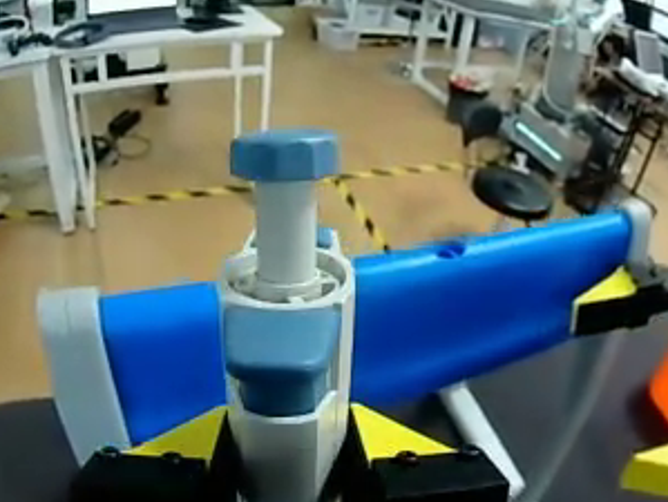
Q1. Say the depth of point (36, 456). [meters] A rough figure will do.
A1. 0.32 m

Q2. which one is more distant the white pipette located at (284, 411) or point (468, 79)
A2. point (468, 79)

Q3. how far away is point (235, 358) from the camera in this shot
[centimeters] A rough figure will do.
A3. 7 cm

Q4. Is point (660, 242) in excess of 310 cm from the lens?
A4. no

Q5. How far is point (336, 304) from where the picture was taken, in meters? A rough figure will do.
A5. 0.08 m

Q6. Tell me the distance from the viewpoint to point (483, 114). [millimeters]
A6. 1609 mm

